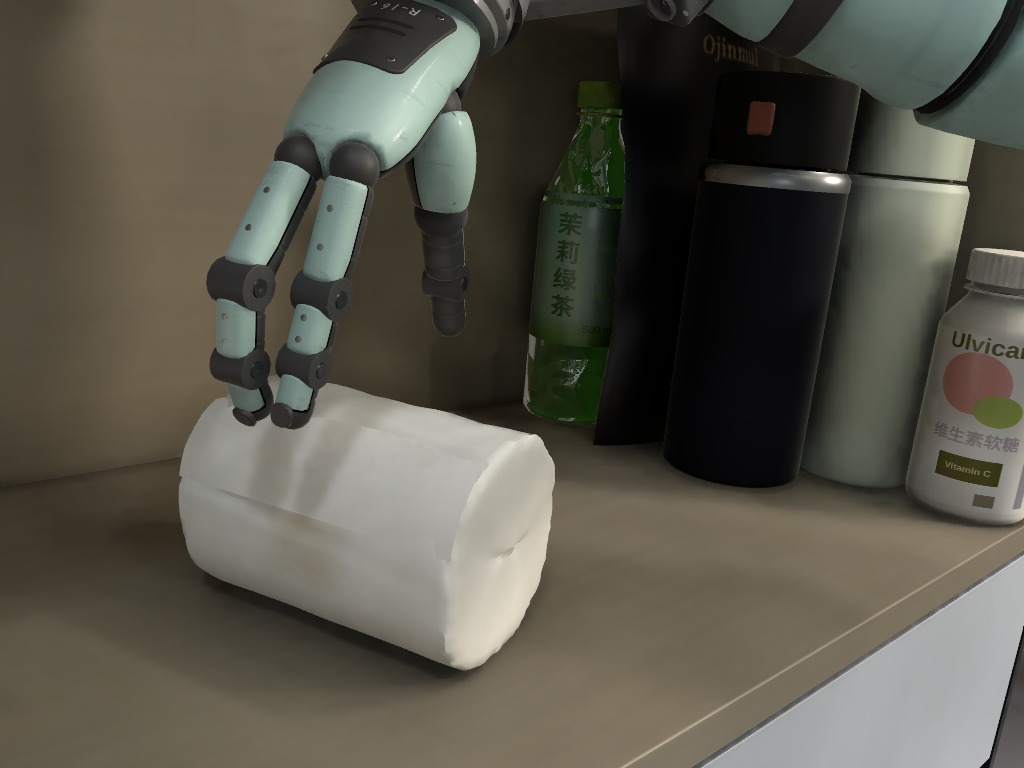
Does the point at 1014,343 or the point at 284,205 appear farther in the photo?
the point at 1014,343

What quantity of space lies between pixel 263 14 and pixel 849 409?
377mm

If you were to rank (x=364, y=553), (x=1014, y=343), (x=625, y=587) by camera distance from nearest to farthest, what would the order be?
(x=364, y=553)
(x=625, y=587)
(x=1014, y=343)

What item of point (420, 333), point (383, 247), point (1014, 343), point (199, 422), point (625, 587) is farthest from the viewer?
point (420, 333)

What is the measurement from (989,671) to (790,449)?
17.0 centimetres

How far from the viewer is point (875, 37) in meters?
0.327

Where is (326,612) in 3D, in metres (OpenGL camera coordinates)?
(-0.064, -0.079, -0.309)

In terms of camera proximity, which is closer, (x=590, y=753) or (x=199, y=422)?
(x=590, y=753)

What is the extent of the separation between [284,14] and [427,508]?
298 millimetres

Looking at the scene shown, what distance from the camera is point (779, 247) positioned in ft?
1.524

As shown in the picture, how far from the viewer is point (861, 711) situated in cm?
38.7

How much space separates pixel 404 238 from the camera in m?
0.536

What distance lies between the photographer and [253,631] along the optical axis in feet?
1.046

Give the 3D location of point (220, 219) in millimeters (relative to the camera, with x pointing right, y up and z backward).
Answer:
(-149, 84, -458)

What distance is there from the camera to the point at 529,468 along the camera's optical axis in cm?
31.0

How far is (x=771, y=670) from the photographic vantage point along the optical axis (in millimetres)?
323

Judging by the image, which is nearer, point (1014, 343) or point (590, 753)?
point (590, 753)

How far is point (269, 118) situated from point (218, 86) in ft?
0.099

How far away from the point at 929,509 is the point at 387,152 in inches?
14.94

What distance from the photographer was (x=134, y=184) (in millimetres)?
425

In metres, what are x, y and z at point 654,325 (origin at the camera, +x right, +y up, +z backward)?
(0.086, 0.035, -0.541)

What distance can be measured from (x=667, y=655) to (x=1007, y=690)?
0.343 m

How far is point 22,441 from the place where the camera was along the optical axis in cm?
42.0
